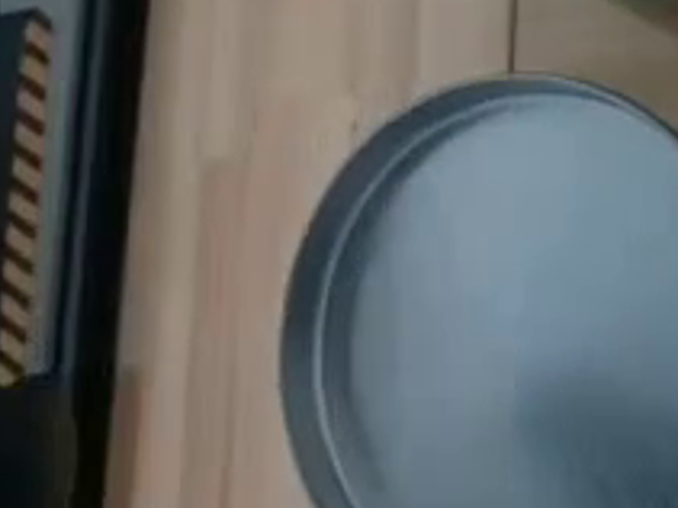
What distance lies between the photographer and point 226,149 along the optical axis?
370 mm

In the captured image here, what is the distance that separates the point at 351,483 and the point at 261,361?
20.7 centimetres

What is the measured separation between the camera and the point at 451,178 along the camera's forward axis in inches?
5.53

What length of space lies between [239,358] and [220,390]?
0.046ft

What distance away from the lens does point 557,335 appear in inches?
5.05

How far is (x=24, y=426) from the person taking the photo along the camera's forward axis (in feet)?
0.30

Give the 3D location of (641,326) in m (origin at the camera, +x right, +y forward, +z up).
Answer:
(0.035, 0.121, -0.008)

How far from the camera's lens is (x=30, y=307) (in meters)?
0.41

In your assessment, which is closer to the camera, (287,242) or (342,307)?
(342,307)

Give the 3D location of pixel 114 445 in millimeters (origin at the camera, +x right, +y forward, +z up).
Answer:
(-84, 394, -72)

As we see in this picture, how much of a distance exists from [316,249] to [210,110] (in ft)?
0.77

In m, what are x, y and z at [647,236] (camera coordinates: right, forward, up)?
(0.036, 0.121, 0.002)

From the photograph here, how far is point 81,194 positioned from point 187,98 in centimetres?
5.6

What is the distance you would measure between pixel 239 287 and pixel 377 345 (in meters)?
0.22

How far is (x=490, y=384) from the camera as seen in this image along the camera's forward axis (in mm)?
134

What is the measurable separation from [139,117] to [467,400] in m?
0.29

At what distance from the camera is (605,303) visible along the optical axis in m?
0.12

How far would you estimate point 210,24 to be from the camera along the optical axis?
382 mm

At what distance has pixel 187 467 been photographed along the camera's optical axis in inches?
14.48
